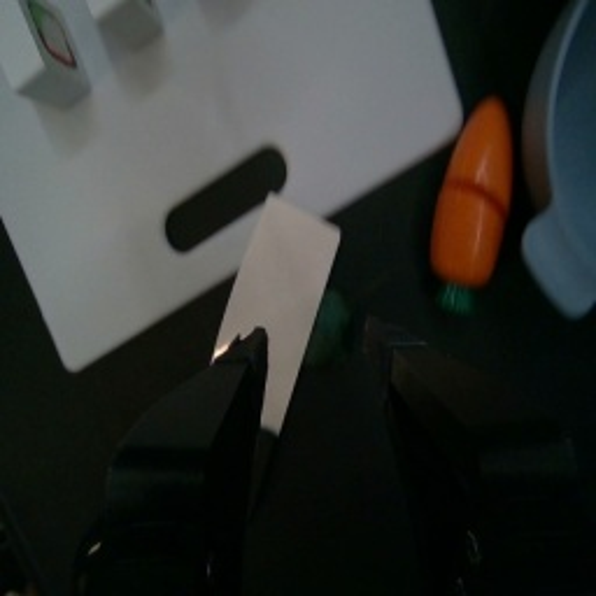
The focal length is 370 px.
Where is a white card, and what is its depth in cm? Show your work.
Location: (282, 278)
Edges: (228, 300), (310, 326)
Size in pixels = √((310 - 228)² + (326 - 300)²) = 86 px
Actual size ≈ 5.4 cm
Depth = focal length · actual size / size in pixels = 370 · 5.4 / 86 = 23.2 cm
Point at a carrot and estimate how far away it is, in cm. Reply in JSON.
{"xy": [476, 196], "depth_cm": 19.4}
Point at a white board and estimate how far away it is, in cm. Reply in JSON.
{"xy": [350, 94], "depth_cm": 22.2}
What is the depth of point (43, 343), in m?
0.246
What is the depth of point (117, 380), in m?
0.245
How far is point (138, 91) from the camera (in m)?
0.228
